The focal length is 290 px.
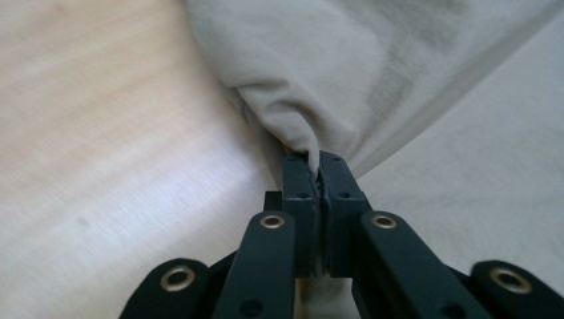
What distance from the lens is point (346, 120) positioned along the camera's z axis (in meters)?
0.124

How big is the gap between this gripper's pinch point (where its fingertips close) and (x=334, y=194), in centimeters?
3.4

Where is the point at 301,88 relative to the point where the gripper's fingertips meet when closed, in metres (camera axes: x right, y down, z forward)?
(-0.002, -0.037, 0.006)

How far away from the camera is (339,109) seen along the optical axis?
4.98 inches

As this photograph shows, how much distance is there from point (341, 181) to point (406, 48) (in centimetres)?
11.0

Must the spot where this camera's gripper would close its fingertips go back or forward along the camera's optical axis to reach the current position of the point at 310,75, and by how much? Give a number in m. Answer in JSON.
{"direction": "forward", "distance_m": 0.020}

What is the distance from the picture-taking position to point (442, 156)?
0.415ft

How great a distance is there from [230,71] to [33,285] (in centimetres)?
10.4

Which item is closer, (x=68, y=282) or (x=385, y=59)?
(x=68, y=282)

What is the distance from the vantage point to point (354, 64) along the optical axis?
14.6cm

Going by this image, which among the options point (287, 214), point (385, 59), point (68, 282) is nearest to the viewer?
point (287, 214)

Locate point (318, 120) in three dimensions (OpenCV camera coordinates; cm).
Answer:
(1.5, -1.6, 11.7)

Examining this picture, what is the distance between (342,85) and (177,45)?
84 mm

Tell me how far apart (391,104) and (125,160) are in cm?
11.9

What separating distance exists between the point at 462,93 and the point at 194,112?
133 millimetres

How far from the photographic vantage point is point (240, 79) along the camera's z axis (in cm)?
11.9

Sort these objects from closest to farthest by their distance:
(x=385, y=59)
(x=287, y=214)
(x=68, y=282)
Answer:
(x=287, y=214) → (x=68, y=282) → (x=385, y=59)

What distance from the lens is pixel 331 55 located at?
0.146m

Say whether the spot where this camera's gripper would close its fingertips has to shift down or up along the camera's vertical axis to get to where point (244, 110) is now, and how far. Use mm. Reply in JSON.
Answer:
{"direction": "up", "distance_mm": 28}

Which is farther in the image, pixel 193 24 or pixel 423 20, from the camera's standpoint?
pixel 423 20

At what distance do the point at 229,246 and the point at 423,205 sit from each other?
0.075 m

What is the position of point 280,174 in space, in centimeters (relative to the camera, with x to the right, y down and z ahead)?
(-0.1, 0.5, 10.3)

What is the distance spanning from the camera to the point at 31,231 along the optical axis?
0.339 ft

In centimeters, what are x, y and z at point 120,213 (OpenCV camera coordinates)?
(-6.1, 2.0, 10.8)

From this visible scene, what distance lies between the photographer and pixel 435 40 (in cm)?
16.0

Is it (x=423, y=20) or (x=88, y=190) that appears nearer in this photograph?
(x=88, y=190)

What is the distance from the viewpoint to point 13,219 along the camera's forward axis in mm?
104
